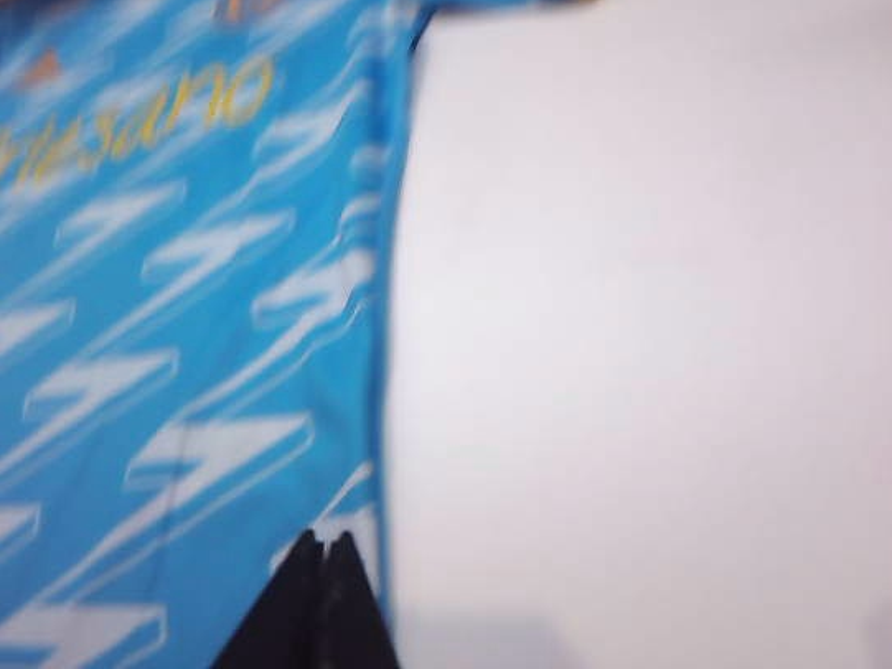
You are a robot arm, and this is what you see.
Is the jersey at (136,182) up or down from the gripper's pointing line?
down
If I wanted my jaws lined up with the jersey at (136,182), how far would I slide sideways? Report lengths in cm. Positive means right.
-16.0
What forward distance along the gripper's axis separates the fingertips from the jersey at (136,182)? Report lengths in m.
0.349
